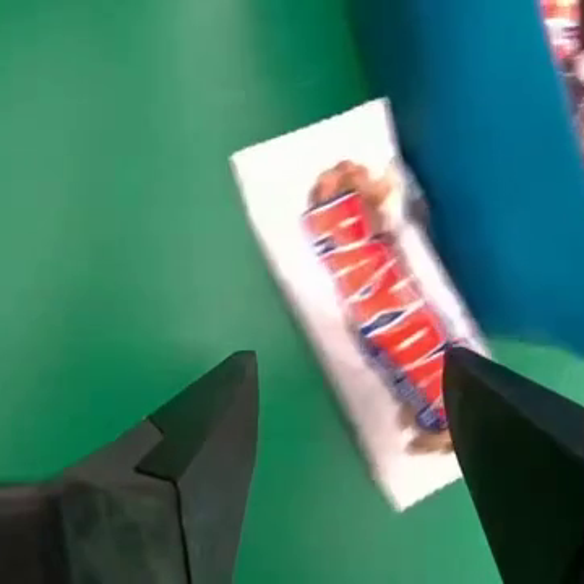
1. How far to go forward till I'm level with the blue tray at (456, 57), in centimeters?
around 2.7 cm
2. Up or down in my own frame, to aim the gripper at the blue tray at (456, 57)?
up
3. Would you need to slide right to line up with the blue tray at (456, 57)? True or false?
true
